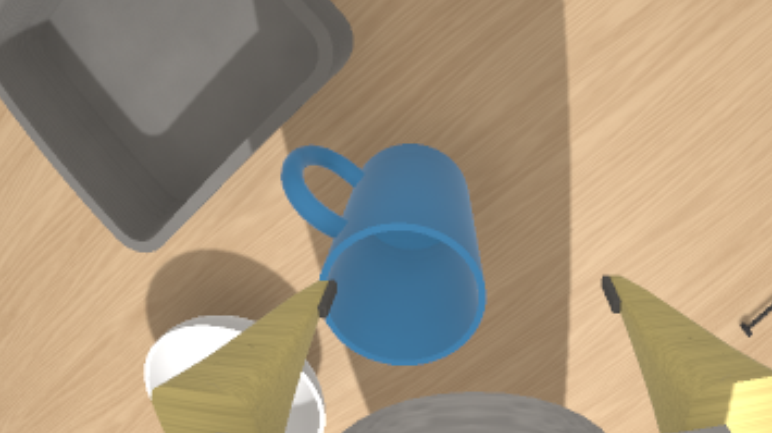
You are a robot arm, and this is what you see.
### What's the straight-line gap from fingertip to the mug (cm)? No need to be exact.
Approximately 13 centimetres.

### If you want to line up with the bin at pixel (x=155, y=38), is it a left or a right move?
Left, that's it.

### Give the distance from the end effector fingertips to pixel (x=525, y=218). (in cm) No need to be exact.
Approximately 16 centimetres.

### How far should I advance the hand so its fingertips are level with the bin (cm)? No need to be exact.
Around 13 centimetres to go.

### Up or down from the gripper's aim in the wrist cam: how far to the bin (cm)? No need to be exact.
Around 7 centimetres up, I think.

